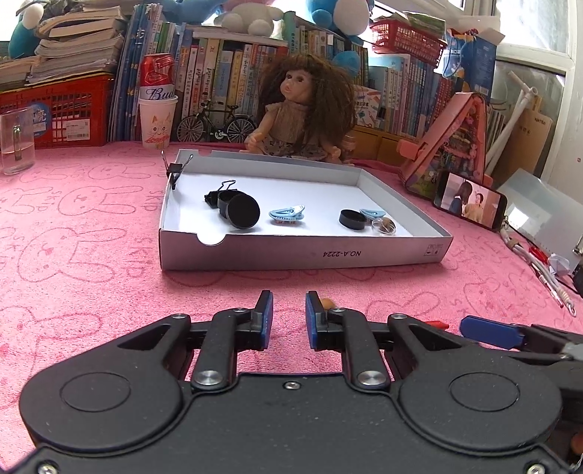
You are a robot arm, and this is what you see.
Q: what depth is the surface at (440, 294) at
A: It's 24.3 cm away.
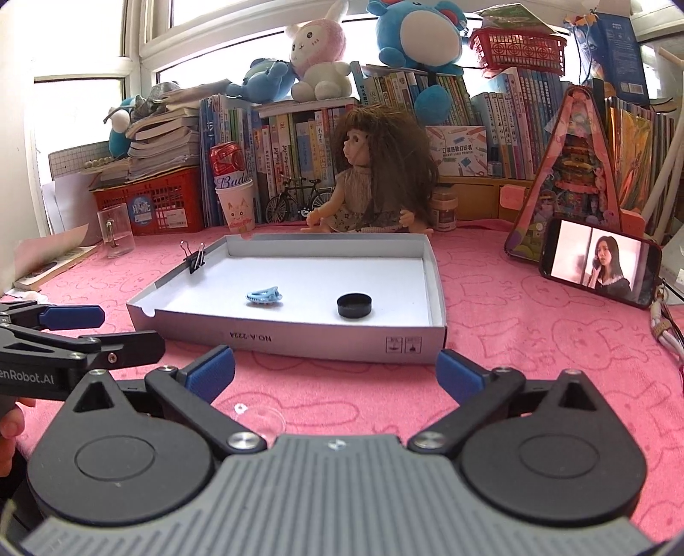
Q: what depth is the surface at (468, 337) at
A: It's 25.6 cm away.
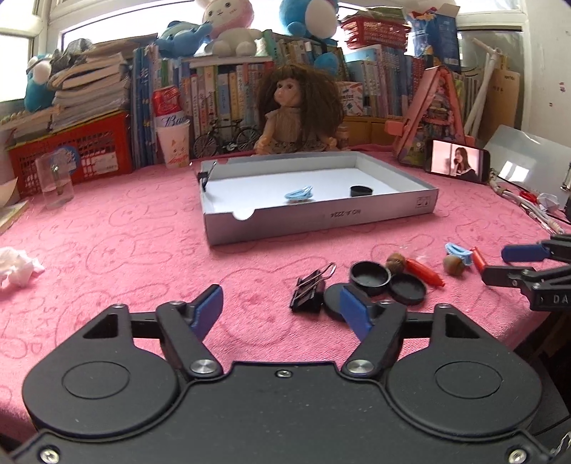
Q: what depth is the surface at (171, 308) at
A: It's 9.1 cm away.
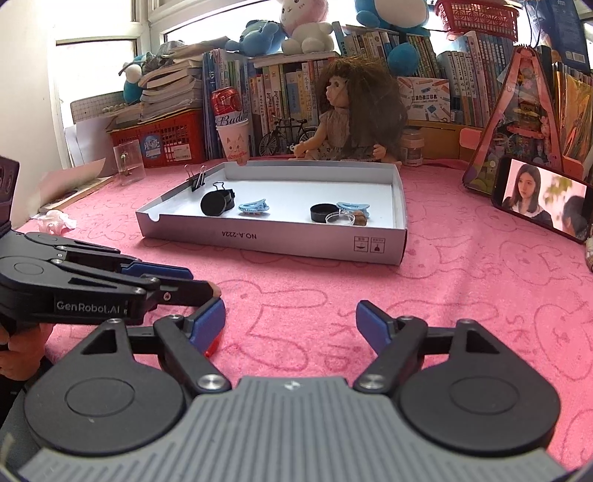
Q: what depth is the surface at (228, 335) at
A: It's 17.5 cm away.
